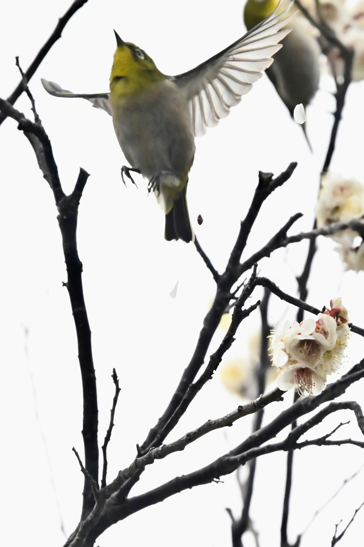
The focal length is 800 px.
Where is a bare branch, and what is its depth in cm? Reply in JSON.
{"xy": [216, 306], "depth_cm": 38.8}
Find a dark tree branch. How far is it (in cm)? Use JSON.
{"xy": [81, 330], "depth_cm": 37.8}
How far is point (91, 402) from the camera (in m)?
0.386
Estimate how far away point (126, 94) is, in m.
0.567
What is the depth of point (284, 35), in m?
0.509
